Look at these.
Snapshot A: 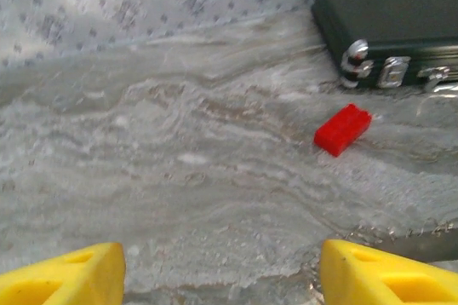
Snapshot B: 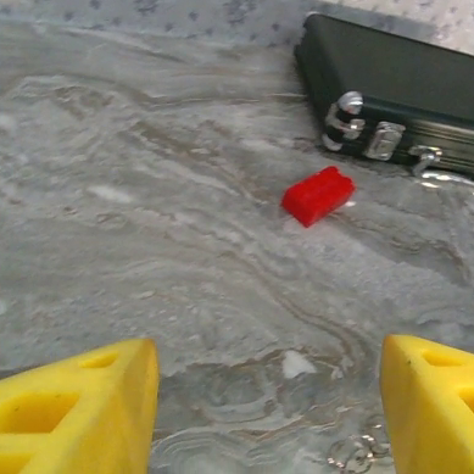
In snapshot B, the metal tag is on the right.
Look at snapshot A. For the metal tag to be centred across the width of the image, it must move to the left.
